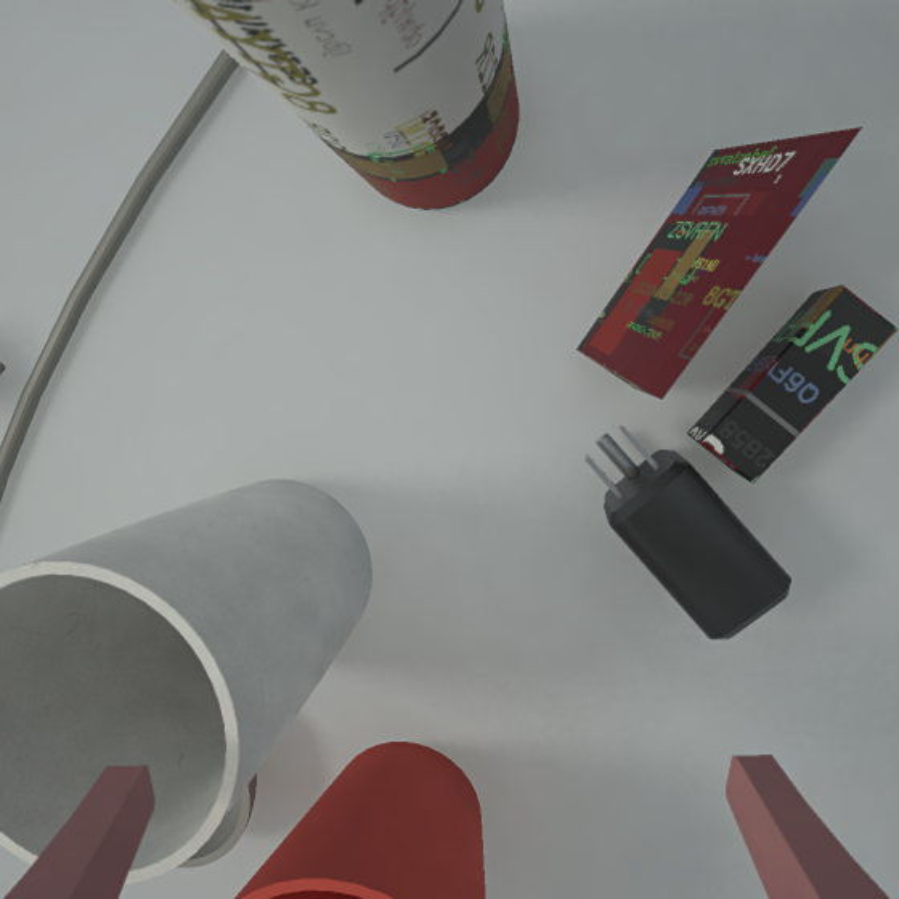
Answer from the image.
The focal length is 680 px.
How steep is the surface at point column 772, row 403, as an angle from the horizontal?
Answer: around 0°
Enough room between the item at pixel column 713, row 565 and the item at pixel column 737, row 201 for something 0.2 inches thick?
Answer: yes
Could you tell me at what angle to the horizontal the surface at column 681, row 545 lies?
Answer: around 0°
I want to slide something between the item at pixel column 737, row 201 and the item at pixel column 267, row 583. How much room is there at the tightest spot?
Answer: around 3.6 inches
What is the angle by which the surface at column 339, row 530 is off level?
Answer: around 88°
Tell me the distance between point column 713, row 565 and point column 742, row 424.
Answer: around 1.6 inches
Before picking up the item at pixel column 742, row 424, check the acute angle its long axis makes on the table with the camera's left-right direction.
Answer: around 51°
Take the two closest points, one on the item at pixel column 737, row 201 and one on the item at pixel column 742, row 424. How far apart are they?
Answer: around 0.8 inches
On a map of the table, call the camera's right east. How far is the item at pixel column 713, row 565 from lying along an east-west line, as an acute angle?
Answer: around 48°
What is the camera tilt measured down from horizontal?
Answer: around 78°
